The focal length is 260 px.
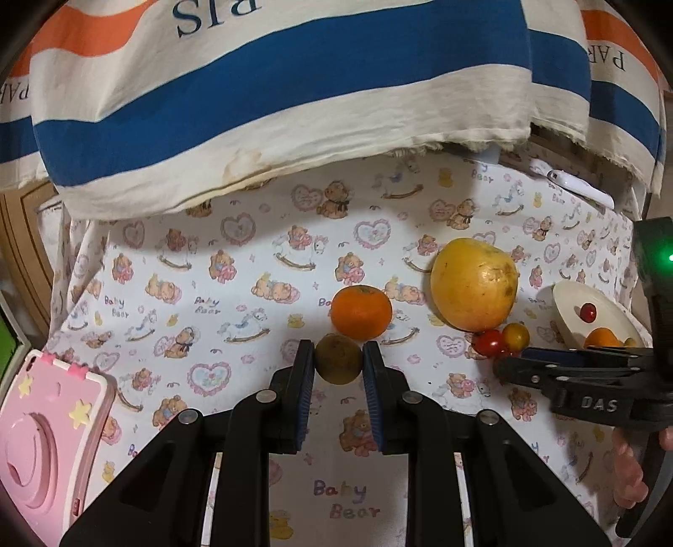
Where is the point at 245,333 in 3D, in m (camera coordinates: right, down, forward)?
(-0.078, 0.046, 0.213)

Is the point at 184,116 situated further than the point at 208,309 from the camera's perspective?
No

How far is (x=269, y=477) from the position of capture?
115 mm

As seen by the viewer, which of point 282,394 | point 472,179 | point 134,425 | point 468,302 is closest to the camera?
point 282,394

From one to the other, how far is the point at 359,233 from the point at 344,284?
0.179 ft

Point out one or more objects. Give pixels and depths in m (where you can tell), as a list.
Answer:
- tangerine [361,312]: 0.196 m
- small brown-green fruit [339,359]: 0.112 m
- pink case [46,434]

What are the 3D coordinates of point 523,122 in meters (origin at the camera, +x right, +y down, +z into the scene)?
(0.111, -0.093, 0.100)

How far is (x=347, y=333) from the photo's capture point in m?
0.201

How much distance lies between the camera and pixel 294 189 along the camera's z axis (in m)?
0.221

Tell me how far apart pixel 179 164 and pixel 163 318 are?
0.543ft

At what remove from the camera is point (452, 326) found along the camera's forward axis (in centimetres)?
22.7

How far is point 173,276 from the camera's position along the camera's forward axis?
0.794 feet

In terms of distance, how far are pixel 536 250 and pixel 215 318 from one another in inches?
15.32

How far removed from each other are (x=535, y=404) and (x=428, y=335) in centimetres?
12.1

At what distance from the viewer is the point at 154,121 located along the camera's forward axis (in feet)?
0.416

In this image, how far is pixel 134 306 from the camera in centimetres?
23.4

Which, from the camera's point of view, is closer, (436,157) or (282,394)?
(282,394)

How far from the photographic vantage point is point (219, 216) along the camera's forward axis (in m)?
0.229
